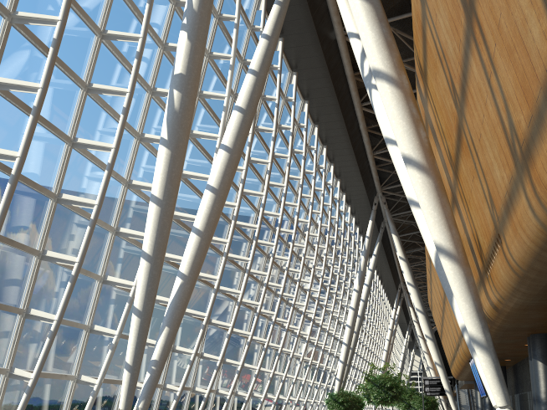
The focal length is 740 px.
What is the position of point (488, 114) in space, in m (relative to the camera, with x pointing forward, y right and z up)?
(8.41, 2.37, 0.99)

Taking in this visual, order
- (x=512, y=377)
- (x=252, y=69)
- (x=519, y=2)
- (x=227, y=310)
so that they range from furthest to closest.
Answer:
1. (x=512, y=377)
2. (x=227, y=310)
3. (x=252, y=69)
4. (x=519, y=2)

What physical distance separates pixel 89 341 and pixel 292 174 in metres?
16.8

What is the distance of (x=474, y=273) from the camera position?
14550 mm

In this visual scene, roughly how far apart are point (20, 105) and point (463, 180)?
24.2 ft

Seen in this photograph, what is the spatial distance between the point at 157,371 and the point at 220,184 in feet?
15.2

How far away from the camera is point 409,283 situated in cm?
4507

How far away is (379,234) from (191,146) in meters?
33.2

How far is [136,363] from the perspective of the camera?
1459 centimetres

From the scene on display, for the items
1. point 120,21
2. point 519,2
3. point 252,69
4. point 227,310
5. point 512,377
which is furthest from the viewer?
point 512,377

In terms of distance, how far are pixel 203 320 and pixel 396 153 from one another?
9282 mm

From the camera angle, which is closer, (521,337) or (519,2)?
(519,2)

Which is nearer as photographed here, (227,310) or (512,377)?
(227,310)

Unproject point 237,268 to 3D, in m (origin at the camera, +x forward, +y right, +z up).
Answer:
(26.04, -1.29, -2.25)

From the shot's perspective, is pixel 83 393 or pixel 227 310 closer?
pixel 83 393

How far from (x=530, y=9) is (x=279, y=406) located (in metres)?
33.8

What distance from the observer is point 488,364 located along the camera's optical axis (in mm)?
13251

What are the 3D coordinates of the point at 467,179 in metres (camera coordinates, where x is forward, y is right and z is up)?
(11.60, 2.97, 0.38)

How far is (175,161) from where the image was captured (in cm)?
1457

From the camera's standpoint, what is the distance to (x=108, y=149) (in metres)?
13.8

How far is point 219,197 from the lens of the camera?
17452mm

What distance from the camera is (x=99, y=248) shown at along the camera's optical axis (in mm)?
15886

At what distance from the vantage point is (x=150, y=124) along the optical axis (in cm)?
1738
